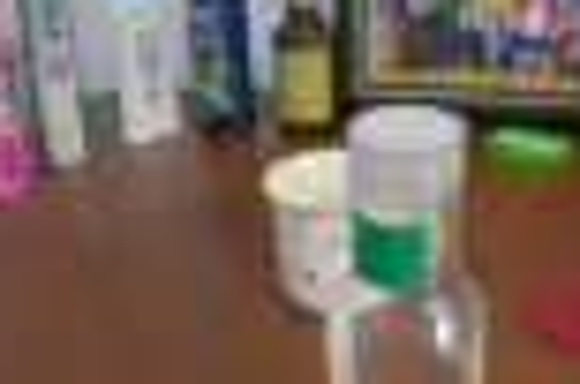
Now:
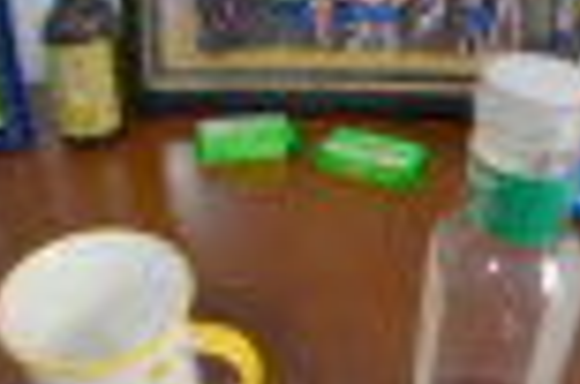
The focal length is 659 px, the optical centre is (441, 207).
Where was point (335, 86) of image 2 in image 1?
[503, 101]
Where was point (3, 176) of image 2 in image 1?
[224, 151]
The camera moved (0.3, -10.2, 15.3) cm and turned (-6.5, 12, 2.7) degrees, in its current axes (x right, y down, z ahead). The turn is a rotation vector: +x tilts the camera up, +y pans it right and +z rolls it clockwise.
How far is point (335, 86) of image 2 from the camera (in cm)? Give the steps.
Same point in image 1: (503, 101)
Lens distortion: small
Without the rotation = (503, 101) rotated by (6.5, -12, -2.7) degrees = (357, 22)
Shift in y = 22 − 86 = -64 px
Pixels from centre = 22 − 207 = -185 px
Depth = (focal length × move down − pixels from centre × move ahead) ÷ shift = (659 × (-10.2) − (-185) × 15.3) ÷ (-64) = (-6721.8 − (-2830.5)) ÷ (-64) = -3891.3 ÷ (-64) = 60.8 cm
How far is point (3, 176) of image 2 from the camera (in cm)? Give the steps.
Same point in image 1: (224, 151)
Lens distortion: too large to triangulate
Depth by eye ≈ 48.1 cm
